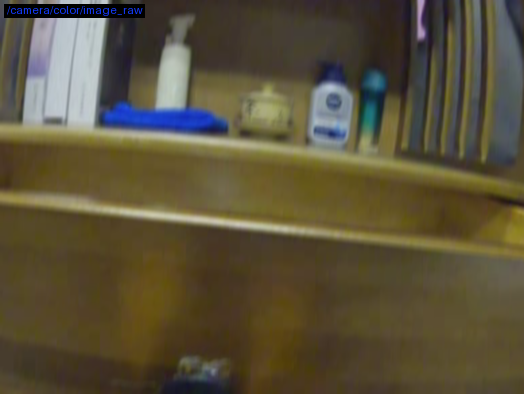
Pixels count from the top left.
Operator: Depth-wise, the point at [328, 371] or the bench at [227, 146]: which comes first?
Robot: the point at [328, 371]
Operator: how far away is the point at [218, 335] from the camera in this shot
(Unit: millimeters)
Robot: 143 mm
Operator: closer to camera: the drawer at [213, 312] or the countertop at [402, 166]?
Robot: the drawer
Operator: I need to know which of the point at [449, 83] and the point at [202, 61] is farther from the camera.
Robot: the point at [202, 61]
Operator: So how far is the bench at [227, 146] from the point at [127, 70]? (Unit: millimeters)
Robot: 383 mm
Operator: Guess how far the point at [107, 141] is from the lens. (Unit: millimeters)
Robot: 297 mm
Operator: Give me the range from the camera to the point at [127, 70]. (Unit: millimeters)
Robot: 602 mm
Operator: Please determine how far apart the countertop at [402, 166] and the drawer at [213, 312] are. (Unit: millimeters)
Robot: 235 mm
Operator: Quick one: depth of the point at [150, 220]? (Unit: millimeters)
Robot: 135 mm
